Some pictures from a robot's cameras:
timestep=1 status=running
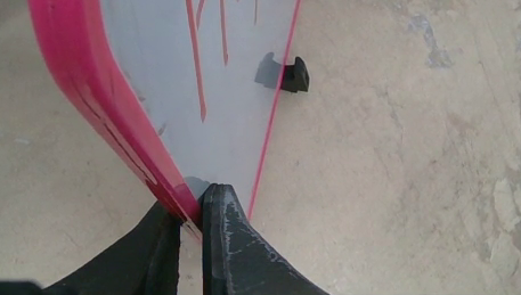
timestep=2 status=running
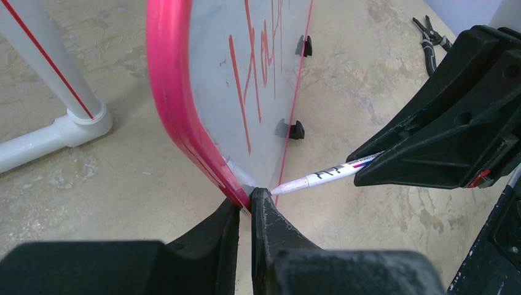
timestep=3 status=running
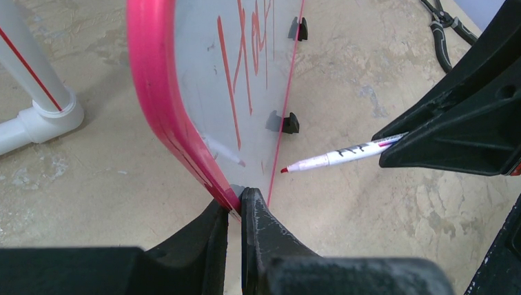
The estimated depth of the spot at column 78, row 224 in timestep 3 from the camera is 10.8 inches.
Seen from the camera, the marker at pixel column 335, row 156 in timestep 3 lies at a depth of 8.1 inches.
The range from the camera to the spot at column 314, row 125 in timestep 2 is 15.4 inches.
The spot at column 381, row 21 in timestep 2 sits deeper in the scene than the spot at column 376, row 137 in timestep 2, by 12.3 inches.
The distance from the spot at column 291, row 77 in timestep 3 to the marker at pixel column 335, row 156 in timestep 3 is 8.7 inches.
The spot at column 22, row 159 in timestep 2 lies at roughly 10.1 inches from the camera.
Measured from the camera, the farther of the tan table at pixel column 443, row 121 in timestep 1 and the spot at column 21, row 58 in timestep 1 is the tan table at pixel column 443, row 121 in timestep 1.
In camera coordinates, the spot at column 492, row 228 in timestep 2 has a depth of 16.9 inches.
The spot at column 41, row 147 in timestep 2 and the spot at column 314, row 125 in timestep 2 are 12.8 inches apart.
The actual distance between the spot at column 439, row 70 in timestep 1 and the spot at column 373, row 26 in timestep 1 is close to 2.9 inches.
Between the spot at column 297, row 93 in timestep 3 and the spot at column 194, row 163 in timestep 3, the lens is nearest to the spot at column 194, row 163 in timestep 3.
